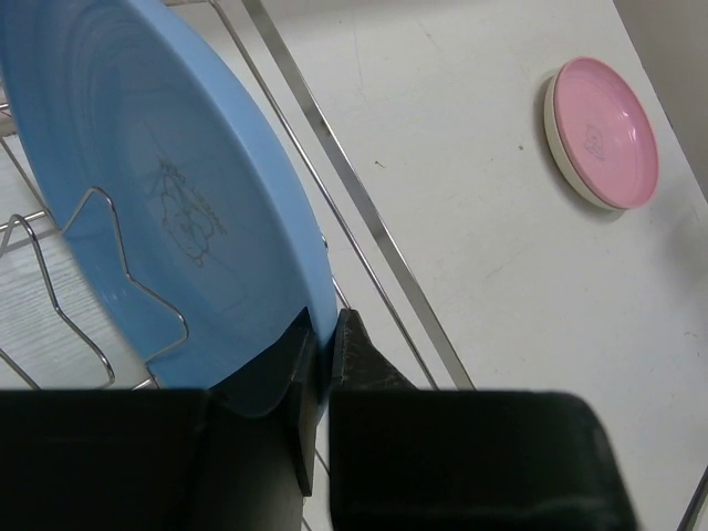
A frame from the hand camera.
Prompt: how far between pixel [579, 168] and pixel [416, 246]
Answer in cm. Leave out the unit.
Response: 24.8

Prompt: Pixel [489, 22] is how far from pixel [319, 268]? Answer in cm. Leave out the unit.
Response: 51.8

Prompt: Which has more distance from the camera: pixel [114, 329] or pixel [579, 168]?
Response: pixel [579, 168]

Prompt: Pixel [114, 329] and pixel [282, 309]: distance? Answer in cm. Leave out the unit.
Response: 15.6

